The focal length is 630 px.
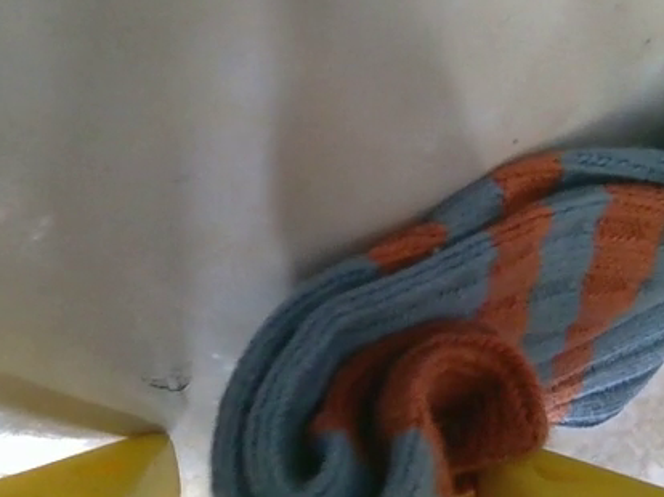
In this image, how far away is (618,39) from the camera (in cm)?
7.8

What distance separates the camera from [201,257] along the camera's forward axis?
0.069 metres

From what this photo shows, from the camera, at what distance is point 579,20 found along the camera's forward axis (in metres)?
0.072

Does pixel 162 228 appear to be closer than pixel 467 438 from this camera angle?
Yes

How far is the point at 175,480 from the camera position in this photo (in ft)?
0.301

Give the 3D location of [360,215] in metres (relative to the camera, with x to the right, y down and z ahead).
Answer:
(0.003, -0.004, 0.078)

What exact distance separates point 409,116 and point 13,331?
0.047 metres

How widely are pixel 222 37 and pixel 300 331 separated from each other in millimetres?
39

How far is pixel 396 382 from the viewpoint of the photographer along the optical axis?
8.0 cm

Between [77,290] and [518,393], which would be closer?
[77,290]

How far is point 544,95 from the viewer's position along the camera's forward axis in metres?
0.079

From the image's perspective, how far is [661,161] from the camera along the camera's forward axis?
0.089 metres

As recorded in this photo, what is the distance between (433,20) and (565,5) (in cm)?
1.8

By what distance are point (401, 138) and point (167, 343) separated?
0.037 m

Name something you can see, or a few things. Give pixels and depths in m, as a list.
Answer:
- sock (462,311): 0.089 m

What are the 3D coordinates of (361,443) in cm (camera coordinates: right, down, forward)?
(0.4, 2.4, 7.9)

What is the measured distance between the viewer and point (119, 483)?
0.242 ft
